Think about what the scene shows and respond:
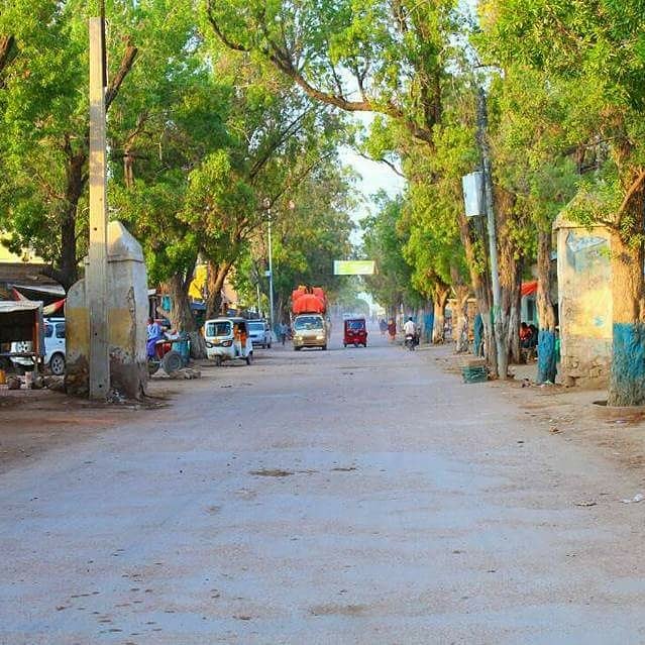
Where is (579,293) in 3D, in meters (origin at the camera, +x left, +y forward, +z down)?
(-5.88, 26.75, -0.67)

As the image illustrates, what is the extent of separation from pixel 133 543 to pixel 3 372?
21444 mm

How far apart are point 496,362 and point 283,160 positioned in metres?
21.1

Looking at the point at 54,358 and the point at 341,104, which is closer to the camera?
the point at 341,104

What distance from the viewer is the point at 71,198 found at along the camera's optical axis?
32.8 meters

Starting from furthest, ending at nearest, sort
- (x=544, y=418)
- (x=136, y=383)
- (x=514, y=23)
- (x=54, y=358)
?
(x=54, y=358) → (x=136, y=383) → (x=544, y=418) → (x=514, y=23)

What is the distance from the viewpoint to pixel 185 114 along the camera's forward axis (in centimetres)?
4019

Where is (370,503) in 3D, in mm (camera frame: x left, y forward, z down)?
(-459, 11102, 1713)

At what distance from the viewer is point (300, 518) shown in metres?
10.2

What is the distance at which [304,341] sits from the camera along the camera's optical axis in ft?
233

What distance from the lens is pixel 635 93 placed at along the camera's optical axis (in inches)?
606

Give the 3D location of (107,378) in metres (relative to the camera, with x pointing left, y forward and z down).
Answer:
(4.65, 25.33, 1.20)

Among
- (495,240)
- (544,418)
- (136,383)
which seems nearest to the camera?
(544,418)

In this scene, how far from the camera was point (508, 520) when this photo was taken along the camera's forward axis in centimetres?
1002

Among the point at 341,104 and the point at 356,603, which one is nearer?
the point at 356,603

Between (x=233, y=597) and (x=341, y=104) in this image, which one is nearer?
(x=233, y=597)

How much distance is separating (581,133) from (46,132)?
12.2m

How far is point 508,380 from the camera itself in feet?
106

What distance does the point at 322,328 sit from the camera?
71438mm

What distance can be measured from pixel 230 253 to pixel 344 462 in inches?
1386

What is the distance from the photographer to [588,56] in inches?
596

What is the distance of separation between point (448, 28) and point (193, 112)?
467 inches

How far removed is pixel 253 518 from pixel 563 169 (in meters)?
17.9
